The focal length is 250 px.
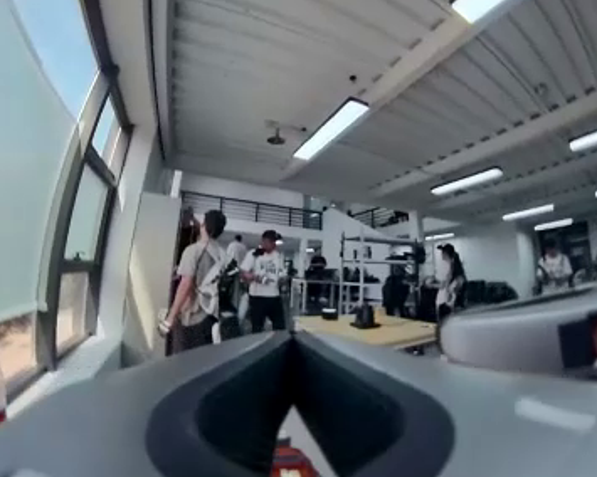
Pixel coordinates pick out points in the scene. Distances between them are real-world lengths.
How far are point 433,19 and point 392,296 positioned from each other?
3226 millimetres

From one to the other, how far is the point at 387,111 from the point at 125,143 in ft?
8.898

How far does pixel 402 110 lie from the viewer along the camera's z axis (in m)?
2.298

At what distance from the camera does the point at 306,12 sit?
4.197 feet

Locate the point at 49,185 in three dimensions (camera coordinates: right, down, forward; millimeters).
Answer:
(-1428, -264, 1060)

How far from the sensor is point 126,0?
0.852m

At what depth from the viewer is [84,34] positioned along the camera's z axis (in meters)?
0.915

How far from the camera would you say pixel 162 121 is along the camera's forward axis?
225.3 centimetres

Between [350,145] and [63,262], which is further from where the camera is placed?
[350,145]

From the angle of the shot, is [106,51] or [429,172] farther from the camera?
[429,172]

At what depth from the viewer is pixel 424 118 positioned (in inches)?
94.58

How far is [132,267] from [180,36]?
2010 millimetres

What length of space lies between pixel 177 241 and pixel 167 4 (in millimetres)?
1921

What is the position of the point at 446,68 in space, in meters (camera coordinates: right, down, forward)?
(1.257, -1.378, 1.664)

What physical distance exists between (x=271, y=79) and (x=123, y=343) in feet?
8.974

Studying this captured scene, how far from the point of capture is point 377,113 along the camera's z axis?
94.18 inches

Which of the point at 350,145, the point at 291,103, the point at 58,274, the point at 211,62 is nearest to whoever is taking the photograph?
the point at 58,274

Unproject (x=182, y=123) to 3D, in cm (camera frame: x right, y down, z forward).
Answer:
(-136.6, -134.0, 260.5)

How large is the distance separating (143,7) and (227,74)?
3.198ft

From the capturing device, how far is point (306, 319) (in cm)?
225.8

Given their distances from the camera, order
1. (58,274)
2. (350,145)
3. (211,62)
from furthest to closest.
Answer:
(350,145) → (211,62) → (58,274)

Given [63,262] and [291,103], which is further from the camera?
[291,103]

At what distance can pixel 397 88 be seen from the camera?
68.66 inches
